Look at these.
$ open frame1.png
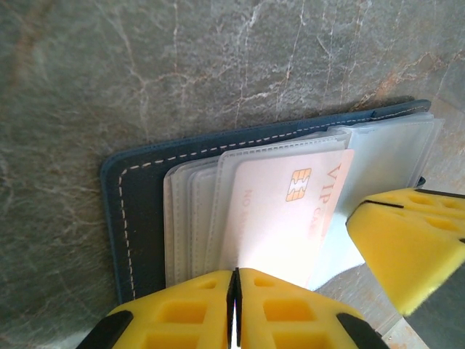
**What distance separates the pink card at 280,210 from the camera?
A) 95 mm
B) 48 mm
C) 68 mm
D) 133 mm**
A

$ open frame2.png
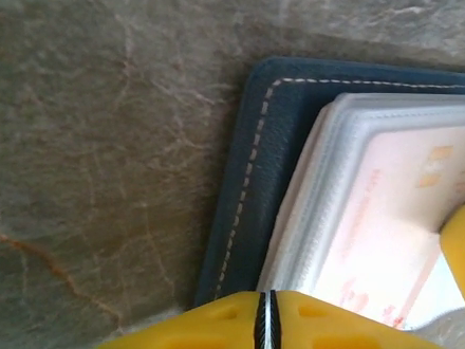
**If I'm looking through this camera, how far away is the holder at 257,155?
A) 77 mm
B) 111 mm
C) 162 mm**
A

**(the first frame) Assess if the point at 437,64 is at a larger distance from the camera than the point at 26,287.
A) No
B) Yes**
B

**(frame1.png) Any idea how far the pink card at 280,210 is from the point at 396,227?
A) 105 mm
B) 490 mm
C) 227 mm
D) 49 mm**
D

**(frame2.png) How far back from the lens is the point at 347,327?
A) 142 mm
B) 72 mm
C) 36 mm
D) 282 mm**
B

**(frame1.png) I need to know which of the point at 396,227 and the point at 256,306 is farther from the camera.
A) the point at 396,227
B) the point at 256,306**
A

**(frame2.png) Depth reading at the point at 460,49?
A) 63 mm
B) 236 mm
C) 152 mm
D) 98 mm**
D

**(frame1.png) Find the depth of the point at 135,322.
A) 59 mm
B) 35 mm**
A

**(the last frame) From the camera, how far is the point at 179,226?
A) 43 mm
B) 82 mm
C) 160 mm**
B

